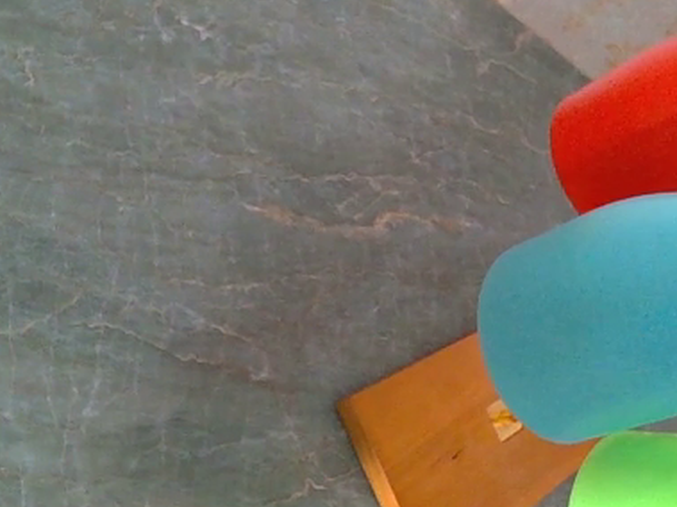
Which is closest to the camera between the surface at (597,97) and the surface at (279,506)? Answer in JSON.
Answer:
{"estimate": "surface at (597,97)"}
how much behind the surface at (436,432) is the surface at (547,152)
Use centimeters. Answer in JSON.
Answer:
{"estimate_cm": 18.5}
Estimate the extra distance from the camera to the surface at (325,11) compared with the surface at (274,404). Use centimeters. Answer in JSON.
Answer:
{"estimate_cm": 12.4}
Estimate the camera's range to the surface at (436,100). Use centimeters. Answer in JSON.
Answer:
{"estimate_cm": 55.4}
how far the surface at (325,11) from the surface at (436,432)
Use centimeters. Answer in JSON.
Answer:
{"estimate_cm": 30.9}
How far from the surface at (547,152) is the surface at (274,404) in centimeters? Answer in JSON.
Answer:
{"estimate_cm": 35.0}
